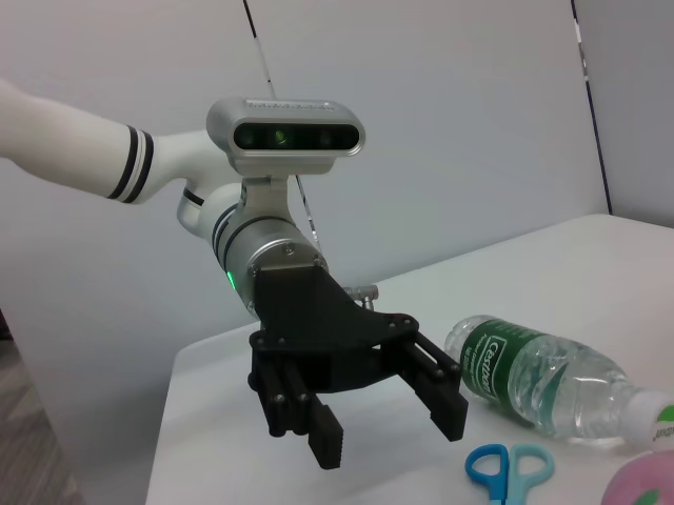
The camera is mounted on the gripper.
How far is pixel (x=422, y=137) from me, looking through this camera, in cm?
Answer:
That's 82.8 centimeters.
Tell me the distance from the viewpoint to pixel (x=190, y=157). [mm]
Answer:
Depth: 505 millimeters.
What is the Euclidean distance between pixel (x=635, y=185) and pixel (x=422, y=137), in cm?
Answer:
Around 27.7 centimeters, point to point.
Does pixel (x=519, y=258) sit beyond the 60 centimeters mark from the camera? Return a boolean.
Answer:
true
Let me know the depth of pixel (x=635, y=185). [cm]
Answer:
The camera is 82.1 centimeters from pixel (x=635, y=185).
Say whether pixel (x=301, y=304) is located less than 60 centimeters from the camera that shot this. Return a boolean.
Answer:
true
